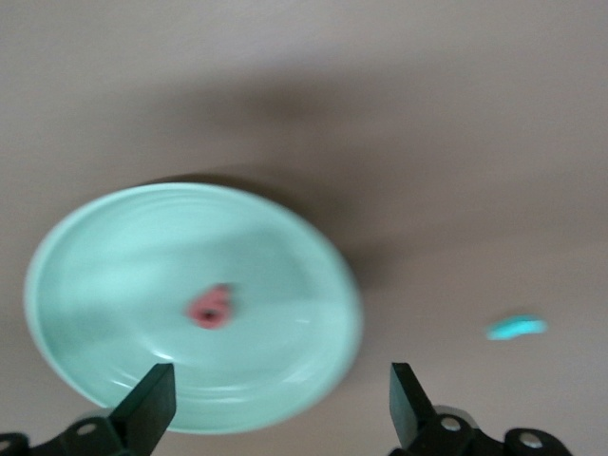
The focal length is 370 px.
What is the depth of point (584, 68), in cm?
19.8
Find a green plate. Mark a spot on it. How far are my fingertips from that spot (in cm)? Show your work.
Where the fingertips would meet: pixel (283, 371), depth ≈ 16.4 cm
Green plate: pixel (119, 273), depth ≈ 22.8 cm
Ahead = object depth − fingertip depth = 22.8 − 16.4 = 6.4 cm
Right of the fingertips ≈ -10.7 cm
Down from the fingertips ≈ -3.7 cm
Distance = √(ahead² + right² + down²) = √(6.4² + (-10.7)² + (-3.7)²) = 13.0 cm
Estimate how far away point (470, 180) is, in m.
0.223
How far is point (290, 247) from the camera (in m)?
0.224
